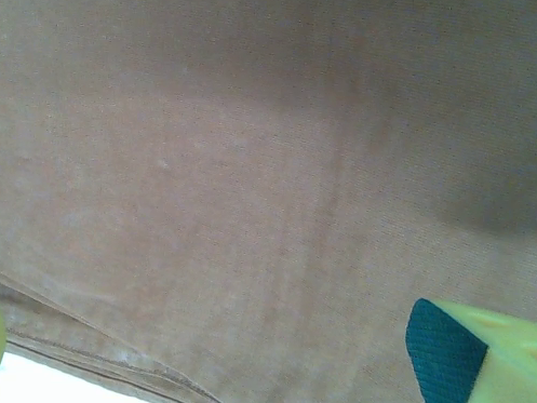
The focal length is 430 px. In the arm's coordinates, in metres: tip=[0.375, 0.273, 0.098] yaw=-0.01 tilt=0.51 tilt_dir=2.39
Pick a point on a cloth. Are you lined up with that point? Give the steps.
Cloth: pixel (202, 132)
Going straight down, the gripper lands at: (289, 225)
Gap right in the picture ≈ -0.037 m
Gap up in the picture ≈ 0.038 m
Picture right, in the arm's axes = (cos(yaw), sin(yaw)) = (cos(-0.01), sin(-0.01)) = (1.000, -0.010)
Picture up, in the arm's axes = (-sin(yaw), cos(yaw)) = (0.010, 1.000)
Move = gap right · picture right + gap up · picture up = -0.037 · (1.000, -0.010) + 0.038 · (0.010, 1.000) = (-0.037, 0.038) m
New position = tip + move = (0.375, 0.273) + (-0.037, 0.038) = (0.338, 0.311) m
Distance to move = √((-0.037)² + 0.038²) = 0.053 m
Lined up (within 0.02 m)? 0.053 ≥ 0.02, so no
